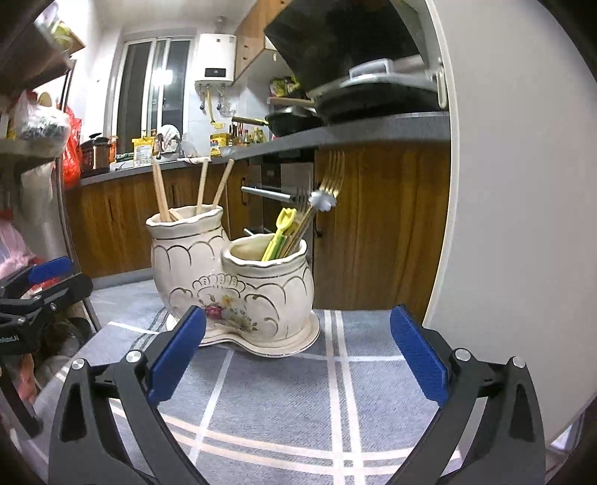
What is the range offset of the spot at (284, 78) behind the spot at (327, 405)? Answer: 127.0 cm
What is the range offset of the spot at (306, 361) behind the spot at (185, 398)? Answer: 5.8 cm
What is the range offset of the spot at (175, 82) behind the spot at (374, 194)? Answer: 112.6 cm
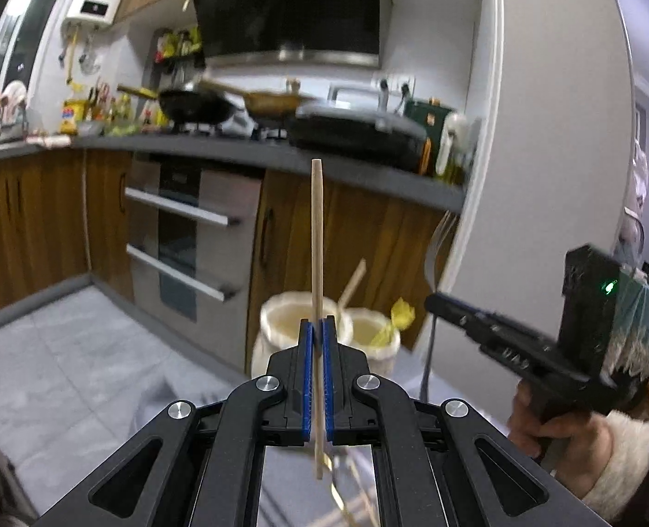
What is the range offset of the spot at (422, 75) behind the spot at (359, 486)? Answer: 64.2 cm
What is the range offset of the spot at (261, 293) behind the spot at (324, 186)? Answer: 13.9 cm
